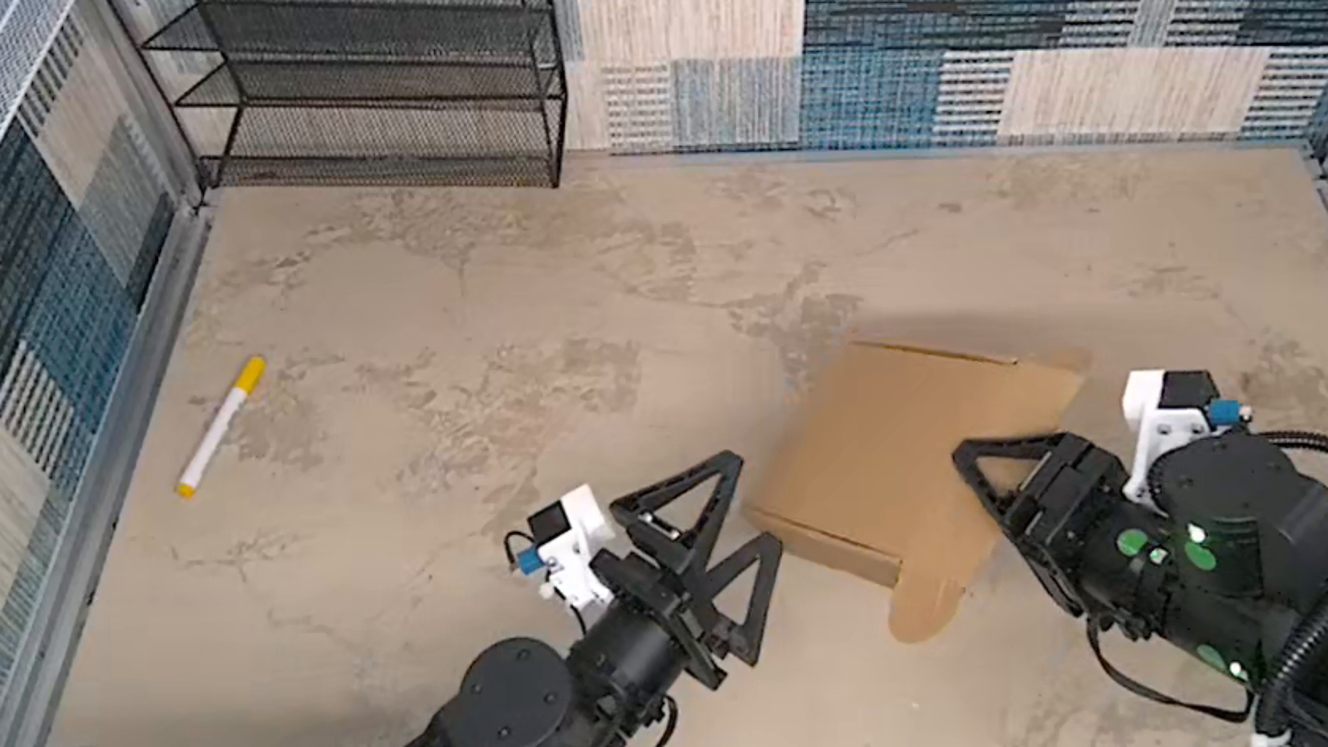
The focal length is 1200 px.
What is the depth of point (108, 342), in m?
1.11
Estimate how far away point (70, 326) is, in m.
1.05
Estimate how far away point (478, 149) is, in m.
1.26
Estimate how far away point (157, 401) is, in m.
1.06
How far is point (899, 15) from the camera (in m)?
1.16
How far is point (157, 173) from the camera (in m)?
1.22
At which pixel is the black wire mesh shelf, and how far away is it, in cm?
(323, 5), 112.6 cm
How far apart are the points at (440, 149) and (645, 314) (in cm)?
30.5
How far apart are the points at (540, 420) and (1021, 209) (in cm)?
52.4
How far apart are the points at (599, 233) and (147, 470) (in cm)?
45.1
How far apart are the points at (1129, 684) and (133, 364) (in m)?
0.93
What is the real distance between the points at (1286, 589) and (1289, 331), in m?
0.65
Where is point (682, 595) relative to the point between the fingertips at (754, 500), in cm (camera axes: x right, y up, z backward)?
-4.1, -3.6, 8.6
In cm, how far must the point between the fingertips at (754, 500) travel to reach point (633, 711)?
14.6
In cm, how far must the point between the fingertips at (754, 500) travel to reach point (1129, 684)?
23.8
